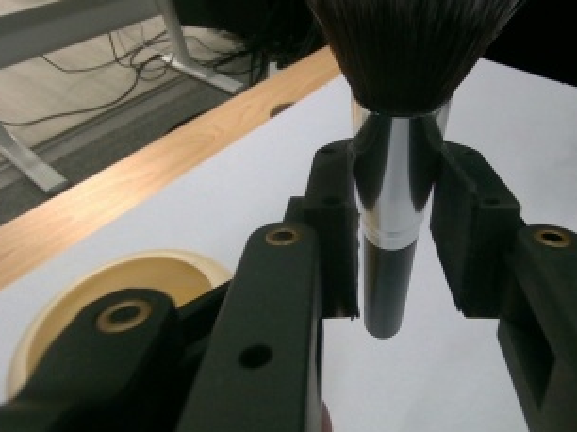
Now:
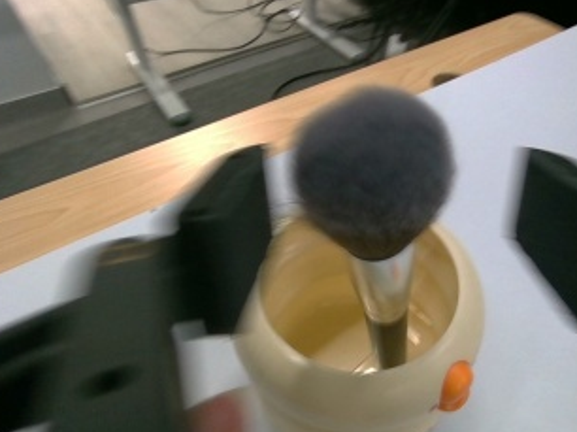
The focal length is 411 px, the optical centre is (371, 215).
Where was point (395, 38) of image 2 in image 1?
[273, 66]
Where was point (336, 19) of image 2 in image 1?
[212, 57]
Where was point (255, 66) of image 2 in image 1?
[134, 119]
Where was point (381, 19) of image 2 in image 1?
[257, 49]
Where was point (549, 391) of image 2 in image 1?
[370, 371]
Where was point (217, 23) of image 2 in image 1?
[84, 82]
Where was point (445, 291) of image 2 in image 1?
hidden
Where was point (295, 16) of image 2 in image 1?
[167, 60]
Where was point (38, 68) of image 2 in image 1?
out of view
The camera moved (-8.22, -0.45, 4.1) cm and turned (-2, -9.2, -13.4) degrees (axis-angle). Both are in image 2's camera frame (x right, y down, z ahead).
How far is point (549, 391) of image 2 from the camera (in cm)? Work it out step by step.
In image 1: (370, 371)
Lens distortion: small
Without the rotation = (370, 371) rotated by (2, 9.2, 13.4) degrees = (401, 359)
Shift in x = 401 - 549 = -148 px
Pixels from centre = 401 - 371 = 30 px
Depth = (focal length * move right - pixels from centre * move ahead) / shift = (411 * (-8.22) - 30 * 4.1) / (-148) = (-3378.42 - 123) / (-148) = -3501.42 / (-148) = 23.7 cm
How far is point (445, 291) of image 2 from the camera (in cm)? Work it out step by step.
In image 1: hidden, so can't triangulate
Depth by eye ~ 18.1 cm
